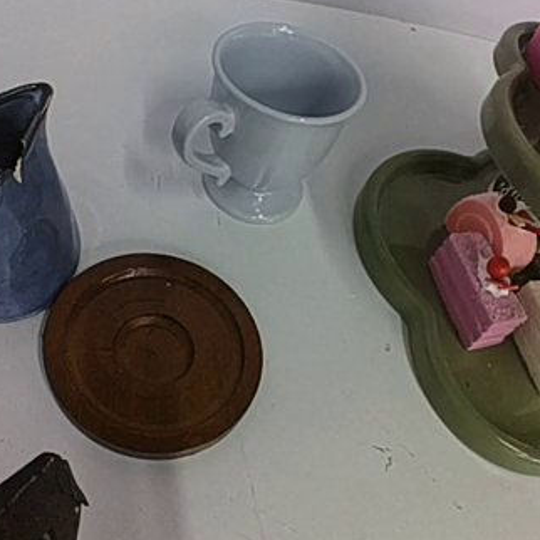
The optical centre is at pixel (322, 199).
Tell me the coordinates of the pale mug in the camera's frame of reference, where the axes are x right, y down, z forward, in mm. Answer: (-24, -40, 277)
